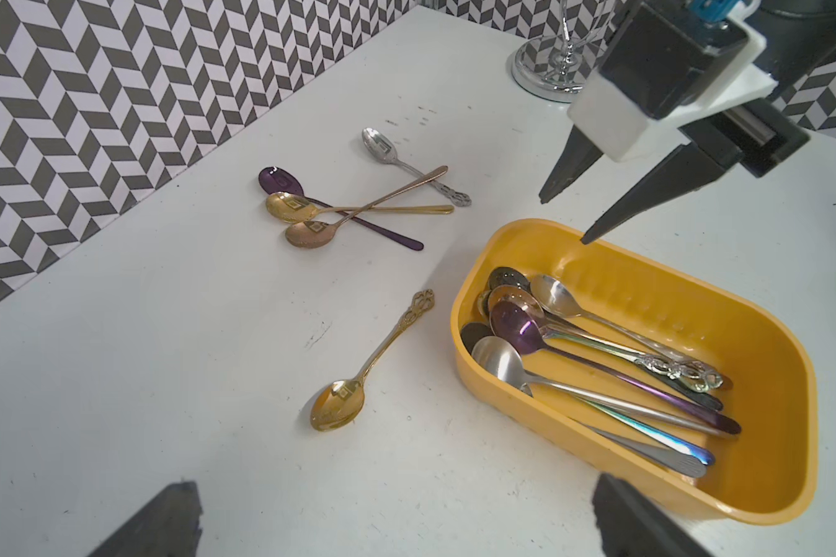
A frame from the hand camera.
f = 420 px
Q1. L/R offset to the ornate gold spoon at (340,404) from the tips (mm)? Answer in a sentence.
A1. Laterally, the ornate gold spoon at (340,404) lies away from the gripper tips by 20 millimetres left.

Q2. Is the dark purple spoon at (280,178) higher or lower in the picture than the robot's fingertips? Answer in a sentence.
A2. The dark purple spoon at (280,178) is higher in the picture.

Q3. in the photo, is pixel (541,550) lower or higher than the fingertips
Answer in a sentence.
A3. Pixel (541,550) is lower in the photo.

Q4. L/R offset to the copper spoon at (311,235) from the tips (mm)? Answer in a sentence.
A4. Laterally, the copper spoon at (311,235) lies away from the gripper tips by 56 millimetres left.

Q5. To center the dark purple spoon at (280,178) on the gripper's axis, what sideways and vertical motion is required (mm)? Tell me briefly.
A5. Shift 100 millimetres left and 67 millimetres down.

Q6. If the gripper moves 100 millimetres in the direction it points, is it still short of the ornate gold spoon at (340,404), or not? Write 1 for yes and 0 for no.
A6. 1

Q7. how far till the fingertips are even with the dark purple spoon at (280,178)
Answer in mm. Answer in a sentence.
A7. The remaining forward travel before the fingers are even with the dark purple spoon at (280,178) is 415 millimetres.

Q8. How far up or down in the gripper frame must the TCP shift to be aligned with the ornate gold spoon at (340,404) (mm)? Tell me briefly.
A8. You'd move 171 millimetres down.

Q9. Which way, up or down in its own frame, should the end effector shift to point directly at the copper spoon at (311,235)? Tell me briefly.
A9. Move down.

